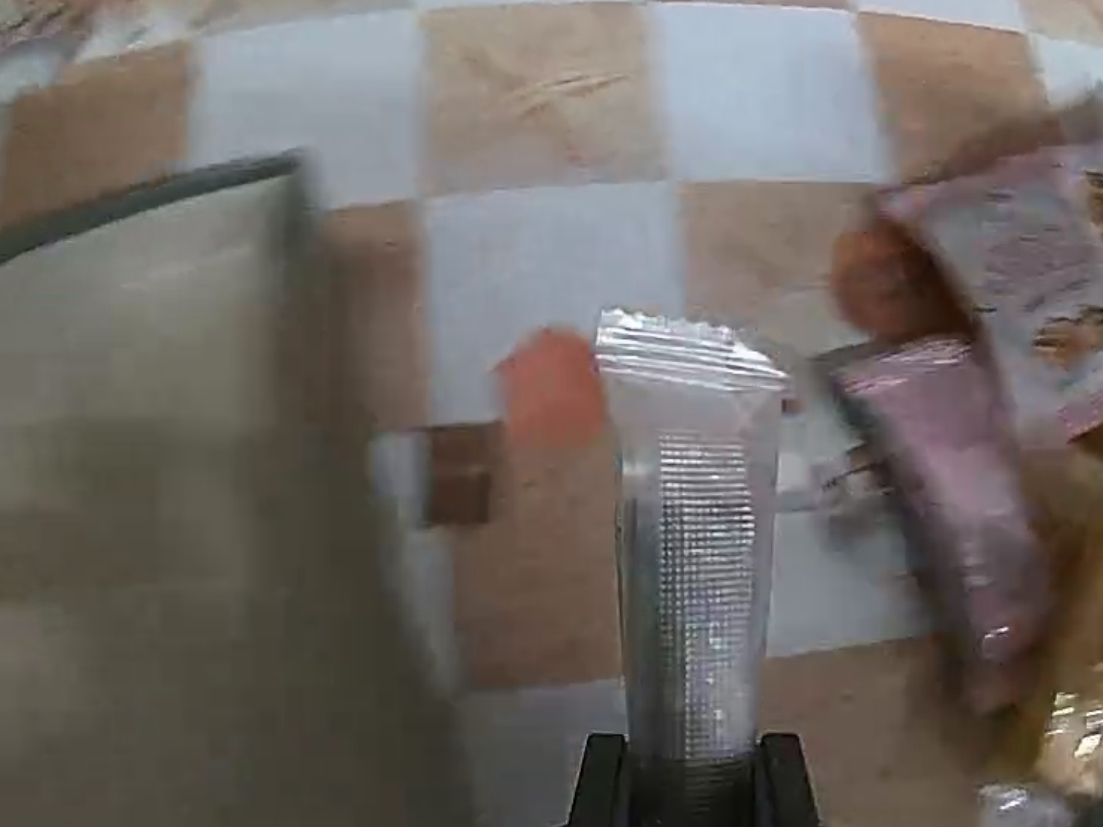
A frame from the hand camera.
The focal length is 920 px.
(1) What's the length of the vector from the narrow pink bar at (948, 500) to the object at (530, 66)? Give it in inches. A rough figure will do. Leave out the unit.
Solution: 7
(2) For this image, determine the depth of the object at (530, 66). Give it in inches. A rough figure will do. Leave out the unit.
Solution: 9
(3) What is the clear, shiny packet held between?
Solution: It is held between the two black fingers of the gripper.
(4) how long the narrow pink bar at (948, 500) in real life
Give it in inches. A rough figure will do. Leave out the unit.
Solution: 4
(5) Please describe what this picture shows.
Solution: A black gripper holds a clear, shiny packet over a checkered surface, with blurry pink packages on the right, a small reddish object behind the packet and a large grey-beige object on the left.
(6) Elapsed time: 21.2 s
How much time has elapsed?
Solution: 21.2 seconds
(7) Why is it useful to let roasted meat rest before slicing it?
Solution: Resting helps the meat hold on to its juices when it is cut.
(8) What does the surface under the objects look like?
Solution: It is a flat surface with a checkered pattern of white and tan or brown squares.
